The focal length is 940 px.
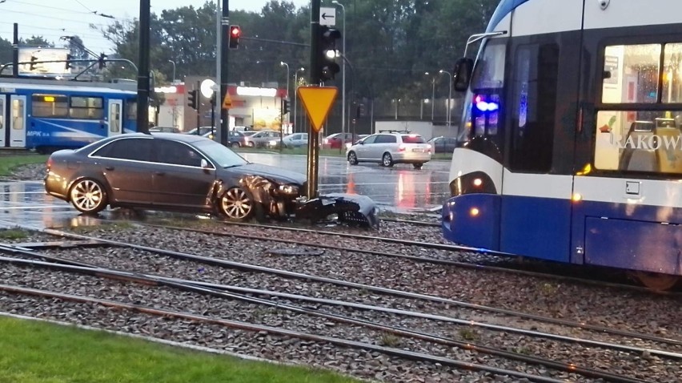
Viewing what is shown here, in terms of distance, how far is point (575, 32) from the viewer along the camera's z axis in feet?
35.6

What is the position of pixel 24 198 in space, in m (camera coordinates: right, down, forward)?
(-7.00, 0.15, 20.67)

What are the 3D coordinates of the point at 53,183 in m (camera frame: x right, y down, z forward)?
(-5.47, -0.14, 17.78)

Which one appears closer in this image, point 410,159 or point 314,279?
point 314,279

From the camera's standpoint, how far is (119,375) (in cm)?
649

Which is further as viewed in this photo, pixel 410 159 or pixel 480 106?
pixel 410 159

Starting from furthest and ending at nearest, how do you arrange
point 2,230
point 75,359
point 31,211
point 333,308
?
1. point 31,211
2. point 2,230
3. point 333,308
4. point 75,359

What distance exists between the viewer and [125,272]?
36.7 feet

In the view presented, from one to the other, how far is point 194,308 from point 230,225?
264 inches

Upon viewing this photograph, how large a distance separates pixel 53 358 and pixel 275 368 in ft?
5.37

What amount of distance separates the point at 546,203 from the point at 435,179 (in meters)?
23.1

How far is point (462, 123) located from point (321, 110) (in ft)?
16.2

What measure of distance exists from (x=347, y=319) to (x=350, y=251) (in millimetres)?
4430

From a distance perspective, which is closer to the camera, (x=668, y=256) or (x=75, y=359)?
(x=75, y=359)

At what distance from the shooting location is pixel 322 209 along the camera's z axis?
16.6m

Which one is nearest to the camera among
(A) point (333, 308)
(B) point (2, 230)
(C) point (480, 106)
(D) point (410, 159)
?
(A) point (333, 308)

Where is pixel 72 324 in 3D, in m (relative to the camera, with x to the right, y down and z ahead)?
(-2.43, 1.20, 8.45)

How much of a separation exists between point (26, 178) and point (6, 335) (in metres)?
20.8

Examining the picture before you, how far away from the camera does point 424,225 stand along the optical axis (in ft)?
57.1

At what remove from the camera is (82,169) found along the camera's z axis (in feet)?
57.7

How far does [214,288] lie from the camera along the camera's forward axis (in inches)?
415

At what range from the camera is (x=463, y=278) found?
11820mm

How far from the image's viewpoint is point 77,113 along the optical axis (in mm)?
41406
